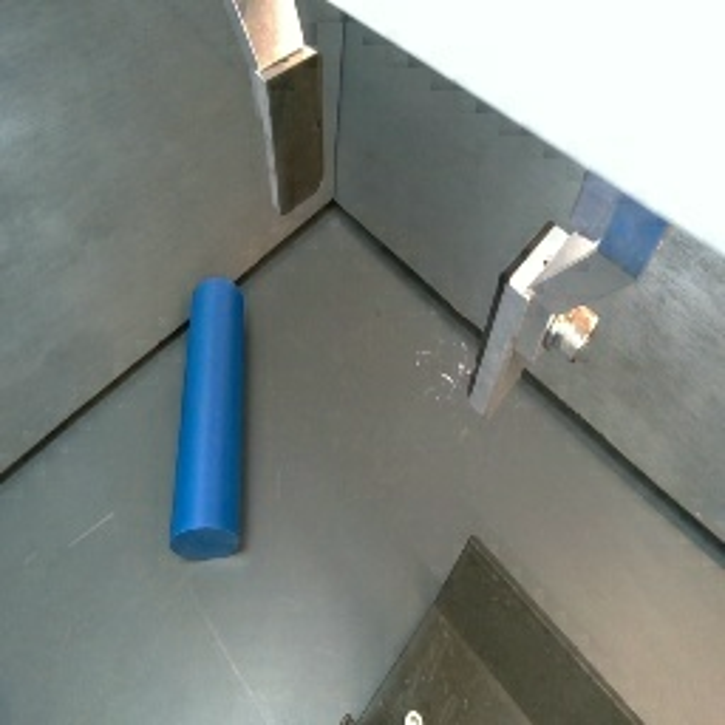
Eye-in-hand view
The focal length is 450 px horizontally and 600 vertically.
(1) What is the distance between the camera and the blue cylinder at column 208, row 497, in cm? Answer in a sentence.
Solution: Looking through the camera, the blue cylinder at column 208, row 497 is about 26 cm away.
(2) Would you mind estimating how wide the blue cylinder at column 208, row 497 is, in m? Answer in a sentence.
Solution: The real width of the blue cylinder at column 208, row 497 is roughly 0.04 m.
